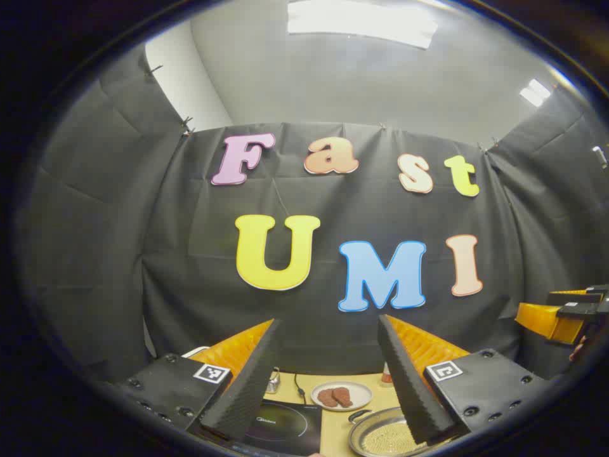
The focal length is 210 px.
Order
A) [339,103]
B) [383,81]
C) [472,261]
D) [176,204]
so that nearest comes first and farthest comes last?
[472,261] < [176,204] < [383,81] < [339,103]

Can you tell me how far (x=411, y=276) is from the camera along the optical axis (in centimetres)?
70.1

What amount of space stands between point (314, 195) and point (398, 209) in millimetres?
362

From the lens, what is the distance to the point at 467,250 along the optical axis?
2.211 feet

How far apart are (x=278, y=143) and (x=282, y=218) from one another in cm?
47.8

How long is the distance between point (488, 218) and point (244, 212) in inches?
45.50

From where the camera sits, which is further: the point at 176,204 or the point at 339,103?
the point at 339,103

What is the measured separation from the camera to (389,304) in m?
0.692

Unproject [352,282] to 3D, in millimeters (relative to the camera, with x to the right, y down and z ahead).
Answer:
(179, 232, 727)

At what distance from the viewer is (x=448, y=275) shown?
672 mm

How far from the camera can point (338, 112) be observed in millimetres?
1982

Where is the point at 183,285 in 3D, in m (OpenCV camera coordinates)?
(-0.545, 0.279, 0.750)

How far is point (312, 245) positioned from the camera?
78.8 centimetres

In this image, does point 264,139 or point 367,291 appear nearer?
point 367,291

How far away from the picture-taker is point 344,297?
72.0 centimetres

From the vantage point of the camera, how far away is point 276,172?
2.960 ft

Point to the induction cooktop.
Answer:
(281, 426)

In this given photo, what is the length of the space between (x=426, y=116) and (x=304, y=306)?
248.0 cm
